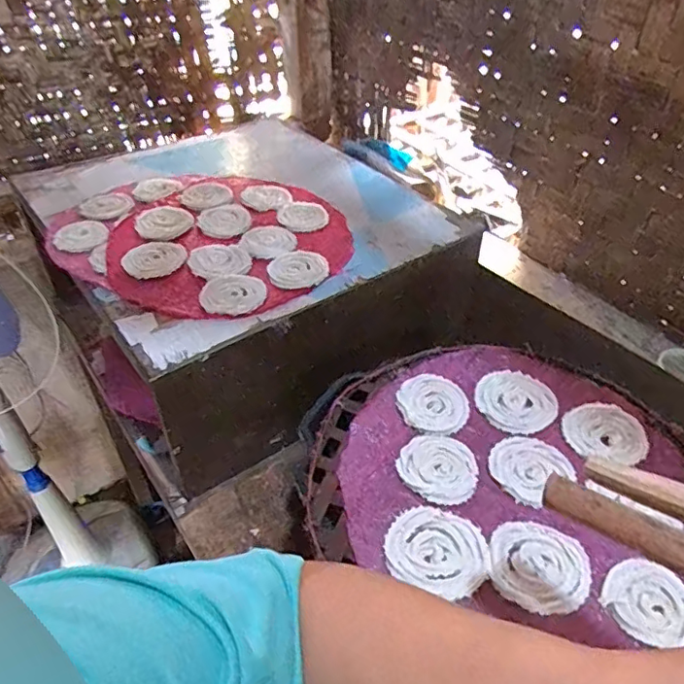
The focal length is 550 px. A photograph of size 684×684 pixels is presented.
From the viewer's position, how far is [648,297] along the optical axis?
2.803 feet

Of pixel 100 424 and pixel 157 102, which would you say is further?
pixel 100 424

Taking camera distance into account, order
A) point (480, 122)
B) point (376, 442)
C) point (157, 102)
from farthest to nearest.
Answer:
point (157, 102) → point (480, 122) → point (376, 442)

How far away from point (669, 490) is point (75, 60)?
4.202ft

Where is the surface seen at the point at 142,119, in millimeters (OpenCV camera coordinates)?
(-451, -504, 1237)

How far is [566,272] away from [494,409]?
0.492m

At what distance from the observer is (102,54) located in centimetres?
114.3

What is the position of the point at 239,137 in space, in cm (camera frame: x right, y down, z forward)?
(-20.3, -40.6, 108.5)

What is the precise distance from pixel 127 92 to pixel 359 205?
26.04 inches

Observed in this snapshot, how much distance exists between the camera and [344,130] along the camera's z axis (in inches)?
55.67

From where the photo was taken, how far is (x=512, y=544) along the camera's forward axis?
1.538 feet

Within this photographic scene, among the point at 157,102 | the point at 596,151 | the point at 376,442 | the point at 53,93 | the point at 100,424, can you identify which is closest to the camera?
the point at 376,442

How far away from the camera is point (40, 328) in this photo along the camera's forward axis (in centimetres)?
112.0

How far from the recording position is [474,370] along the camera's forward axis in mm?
634

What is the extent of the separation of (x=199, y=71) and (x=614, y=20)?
0.901m

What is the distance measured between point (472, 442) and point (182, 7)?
1114mm

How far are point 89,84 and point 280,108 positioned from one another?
17.23 inches

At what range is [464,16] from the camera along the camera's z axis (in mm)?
943

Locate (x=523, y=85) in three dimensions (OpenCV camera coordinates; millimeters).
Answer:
(299, -424, 904)

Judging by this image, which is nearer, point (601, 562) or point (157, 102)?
point (601, 562)

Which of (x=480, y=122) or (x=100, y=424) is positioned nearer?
(x=480, y=122)

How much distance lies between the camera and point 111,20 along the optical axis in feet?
3.589

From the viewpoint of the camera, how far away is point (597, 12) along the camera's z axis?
0.749m
